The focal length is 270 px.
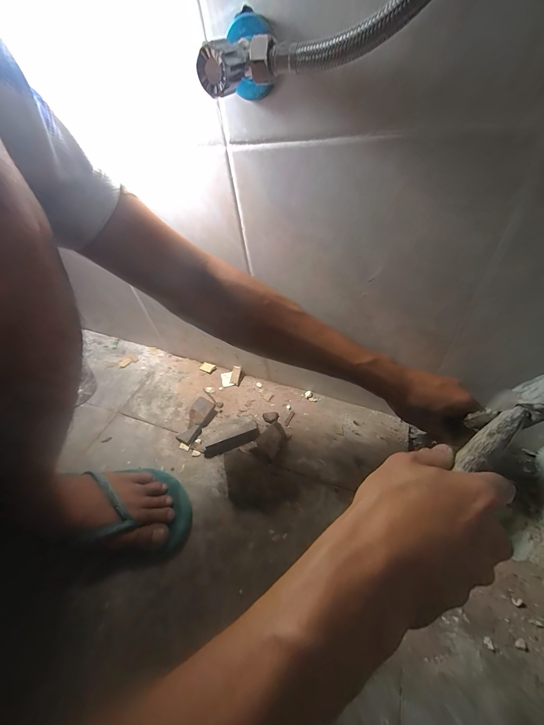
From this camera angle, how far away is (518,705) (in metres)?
0.245

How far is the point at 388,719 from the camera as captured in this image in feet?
0.803

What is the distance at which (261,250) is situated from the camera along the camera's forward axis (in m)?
0.334

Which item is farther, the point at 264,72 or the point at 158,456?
the point at 158,456

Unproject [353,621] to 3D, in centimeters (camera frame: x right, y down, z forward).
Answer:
(3.7, 11.8, 12.3)

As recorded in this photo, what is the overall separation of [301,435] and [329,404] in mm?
79

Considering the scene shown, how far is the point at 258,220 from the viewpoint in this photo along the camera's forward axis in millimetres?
309

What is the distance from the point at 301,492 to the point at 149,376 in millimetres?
384

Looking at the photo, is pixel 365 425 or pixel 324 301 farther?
pixel 365 425

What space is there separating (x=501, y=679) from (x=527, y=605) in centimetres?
7.4

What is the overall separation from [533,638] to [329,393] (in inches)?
13.64

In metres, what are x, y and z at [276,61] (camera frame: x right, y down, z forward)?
(0.003, -0.212, 0.190)

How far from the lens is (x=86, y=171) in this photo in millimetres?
195

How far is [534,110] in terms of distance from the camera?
0.170 meters

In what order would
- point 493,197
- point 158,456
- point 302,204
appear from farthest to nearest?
point 158,456 → point 302,204 → point 493,197

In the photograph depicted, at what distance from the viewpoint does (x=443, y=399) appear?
30.9cm

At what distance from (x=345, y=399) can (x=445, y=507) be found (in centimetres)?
31.8

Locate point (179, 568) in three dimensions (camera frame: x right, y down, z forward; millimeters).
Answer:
(-112, 251, 328)

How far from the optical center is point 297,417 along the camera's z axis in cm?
46.8

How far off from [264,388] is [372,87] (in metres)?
0.415

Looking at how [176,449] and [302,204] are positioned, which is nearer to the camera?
[302,204]

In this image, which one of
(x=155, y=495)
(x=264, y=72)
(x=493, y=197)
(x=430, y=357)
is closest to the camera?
(x=264, y=72)

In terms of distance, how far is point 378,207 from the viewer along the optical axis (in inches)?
10.07
